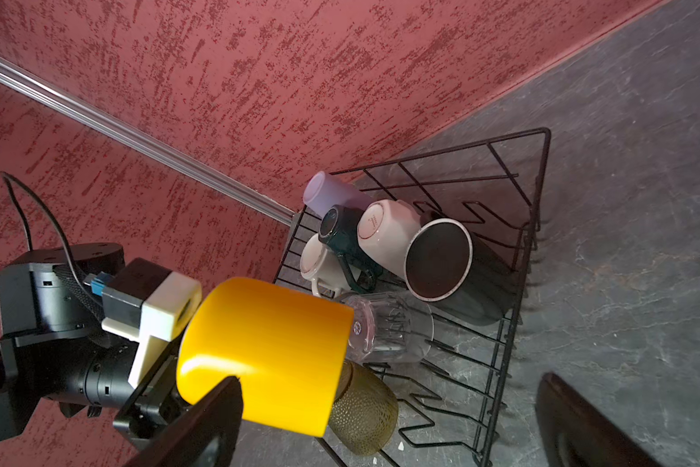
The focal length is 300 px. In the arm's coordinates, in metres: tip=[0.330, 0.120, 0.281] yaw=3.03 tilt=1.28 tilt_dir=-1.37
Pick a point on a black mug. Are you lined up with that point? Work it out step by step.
Black mug: pixel (453, 271)
Going straight down, the gripper lands at: (617, 444)
Gap right in the image ≈ -0.049 m
Gap up in the image ≈ 0.118 m
Image right, in the arm's axes = (cos(yaw), sin(yaw)) = (cos(3.03), sin(3.03)) = (-0.994, 0.111)
Image up, in the arm's axes = (-sin(yaw), cos(yaw)) = (-0.111, -0.994)
Move = gap right × image right + gap up × image up = -0.049 × (-0.994, 0.111) + 0.118 × (-0.111, -0.994) = (0.036, -0.123) m
New position = tip + move = (0.330, 0.120) + (0.036, -0.123) = (0.366, -0.003) m
Length of the move = √(0.036² + (-0.123)²) = 0.128 m
Lined up (within 0.02 m)? 0.128 ≥ 0.02, so no
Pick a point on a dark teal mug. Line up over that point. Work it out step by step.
Dark teal mug: pixel (346, 234)
Going straight down, the gripper lands at: (617, 444)
Gap right in the image ≈ -0.203 m
Gap up in the image ≈ 0.235 m
Image right, in the arm's axes = (cos(yaw), sin(yaw)) = (cos(3.03), sin(3.03)) = (-0.994, 0.111)
Image up, in the arm's axes = (-sin(yaw), cos(yaw)) = (-0.111, -0.994)
Move = gap right × image right + gap up × image up = -0.203 × (-0.994, 0.111) + 0.235 × (-0.111, -0.994) = (0.176, -0.256) m
New position = tip + move = (0.330, 0.120) + (0.176, -0.256) = (0.506, -0.136) m
Length of the move = √(0.176² + (-0.256)²) = 0.311 m
Lined up before moving (within 0.02 m)? 0.311 ≥ 0.02, so no
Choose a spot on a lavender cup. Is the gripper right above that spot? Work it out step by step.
Lavender cup: pixel (332, 195)
Going straight down, the gripper lands at: (617, 444)
Gap right in the image ≈ -0.240 m
Gap up in the image ≈ 0.324 m
Image right, in the arm's axes = (cos(yaw), sin(yaw)) = (cos(3.03), sin(3.03)) = (-0.994, 0.111)
Image up, in the arm's axes = (-sin(yaw), cos(yaw)) = (-0.111, -0.994)
Move = gap right × image right + gap up × image up = -0.240 × (-0.994, 0.111) + 0.324 × (-0.111, -0.994) = (0.203, -0.349) m
New position = tip + move = (0.330, 0.120) + (0.203, -0.349) = (0.533, -0.229) m
Length of the move = √(0.203² + (-0.349)²) = 0.404 m
Lined up (within 0.02 m)? 0.404 ≥ 0.02, so no
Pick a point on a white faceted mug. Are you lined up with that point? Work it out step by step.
White faceted mug: pixel (386, 234)
Going straight down, the gripper lands at: (617, 444)
Gap right in the image ≈ -0.120 m
Gap up in the image ≈ 0.187 m
Image right, in the arm's axes = (cos(yaw), sin(yaw)) = (cos(3.03), sin(3.03)) = (-0.994, 0.111)
Image up, in the arm's axes = (-sin(yaw), cos(yaw)) = (-0.111, -0.994)
Move = gap right × image right + gap up × image up = -0.120 × (-0.994, 0.111) + 0.187 × (-0.111, -0.994) = (0.099, -0.199) m
New position = tip + move = (0.330, 0.120) + (0.099, -0.199) = (0.429, -0.079) m
Length of the move = √(0.099² + (-0.199)²) = 0.222 m
Lined up (within 0.02 m)? 0.222 ≥ 0.02, so no
